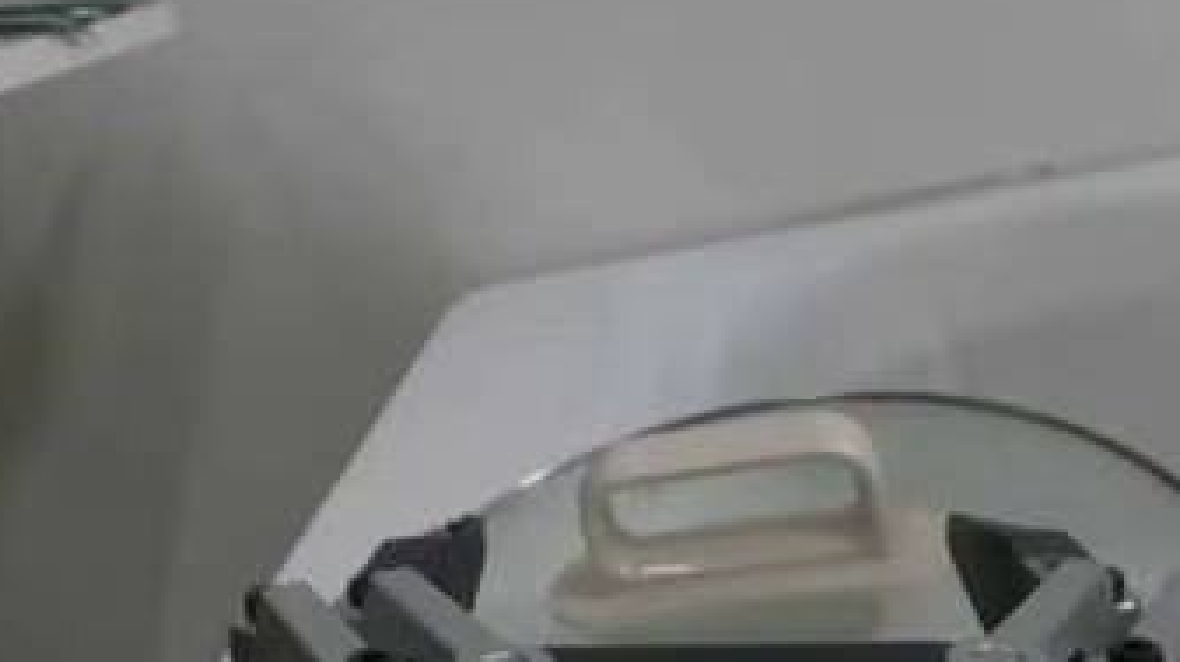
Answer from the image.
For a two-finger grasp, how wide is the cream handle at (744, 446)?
About 1.7 inches across.
